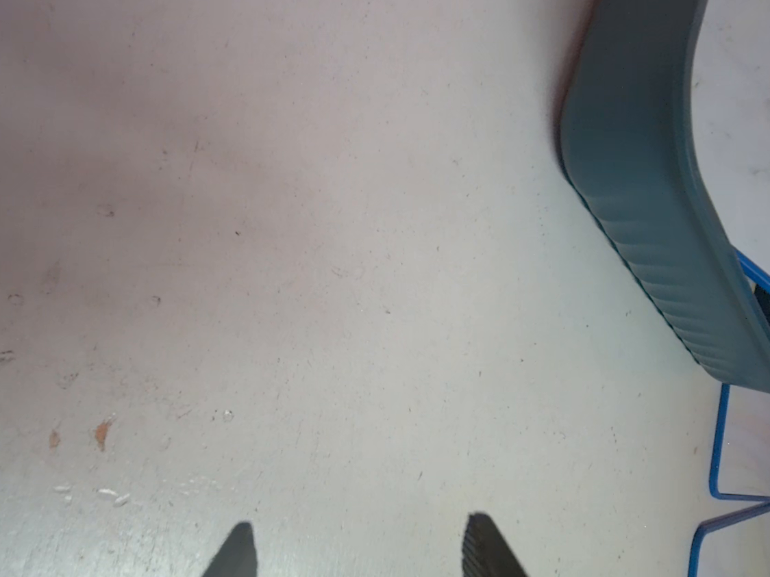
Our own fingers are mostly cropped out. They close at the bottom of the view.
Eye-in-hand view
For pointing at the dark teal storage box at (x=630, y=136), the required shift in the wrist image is up.
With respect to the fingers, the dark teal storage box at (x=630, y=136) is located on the right.
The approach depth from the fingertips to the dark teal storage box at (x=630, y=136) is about 167 millimetres.
